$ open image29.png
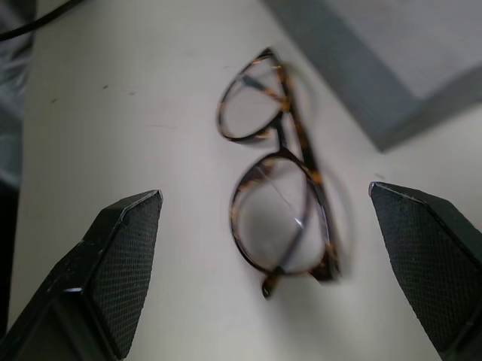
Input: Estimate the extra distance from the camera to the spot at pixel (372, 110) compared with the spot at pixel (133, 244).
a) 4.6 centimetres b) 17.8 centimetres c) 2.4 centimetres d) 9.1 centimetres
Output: d
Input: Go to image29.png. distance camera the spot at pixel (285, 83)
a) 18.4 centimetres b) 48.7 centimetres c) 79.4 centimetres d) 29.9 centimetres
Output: a
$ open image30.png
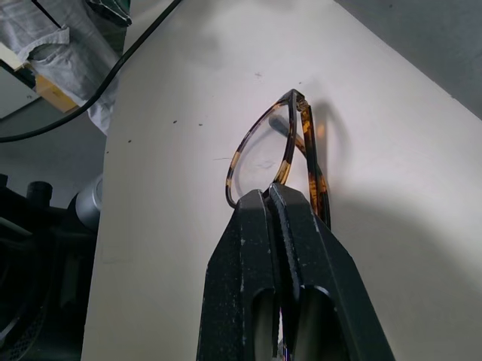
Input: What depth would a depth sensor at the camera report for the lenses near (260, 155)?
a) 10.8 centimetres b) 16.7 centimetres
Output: b
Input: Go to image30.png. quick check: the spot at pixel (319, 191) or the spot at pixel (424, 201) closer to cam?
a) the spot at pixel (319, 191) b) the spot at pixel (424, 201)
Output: b
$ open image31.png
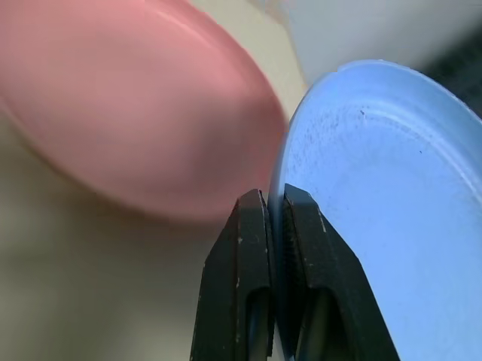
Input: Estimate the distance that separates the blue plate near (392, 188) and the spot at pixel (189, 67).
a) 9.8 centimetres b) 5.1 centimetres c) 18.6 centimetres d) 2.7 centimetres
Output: c
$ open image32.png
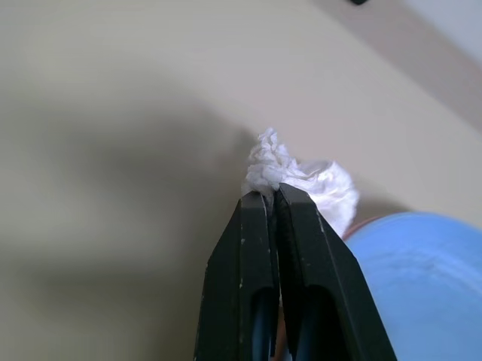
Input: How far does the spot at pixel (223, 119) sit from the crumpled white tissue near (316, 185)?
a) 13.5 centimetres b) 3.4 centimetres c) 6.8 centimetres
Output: c
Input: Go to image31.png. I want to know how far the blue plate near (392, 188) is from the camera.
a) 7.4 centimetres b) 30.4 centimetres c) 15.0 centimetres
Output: c
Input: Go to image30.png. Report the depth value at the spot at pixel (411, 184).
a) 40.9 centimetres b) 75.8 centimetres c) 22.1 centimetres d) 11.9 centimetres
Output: d
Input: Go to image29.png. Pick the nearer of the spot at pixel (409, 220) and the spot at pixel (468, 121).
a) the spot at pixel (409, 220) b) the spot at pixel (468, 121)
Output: a
